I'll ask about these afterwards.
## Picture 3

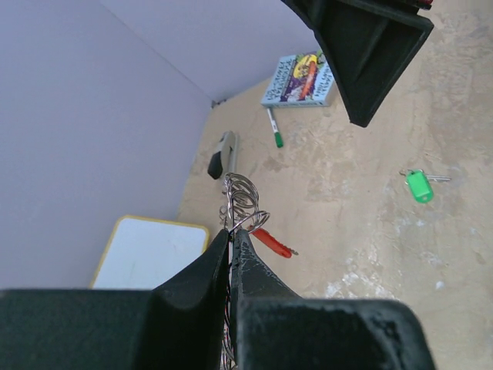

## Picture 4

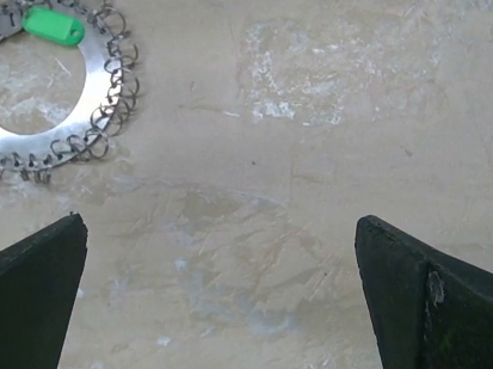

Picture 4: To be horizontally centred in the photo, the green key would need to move right.
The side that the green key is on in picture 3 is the right.
